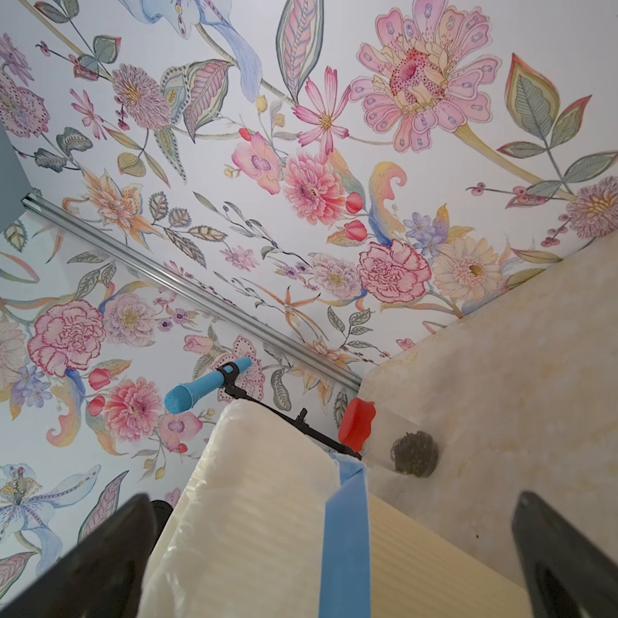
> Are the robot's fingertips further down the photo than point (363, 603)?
No.
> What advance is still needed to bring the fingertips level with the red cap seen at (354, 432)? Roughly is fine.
333 mm.
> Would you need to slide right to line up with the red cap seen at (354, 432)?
Yes.
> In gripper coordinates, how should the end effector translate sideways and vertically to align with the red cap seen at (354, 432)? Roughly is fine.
26 mm right and 288 mm down.
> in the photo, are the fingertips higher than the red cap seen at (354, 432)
No.
